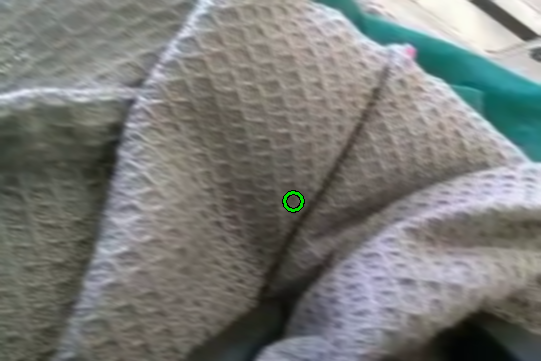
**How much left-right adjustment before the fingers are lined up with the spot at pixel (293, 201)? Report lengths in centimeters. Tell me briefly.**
Around 1.8 centimeters left.

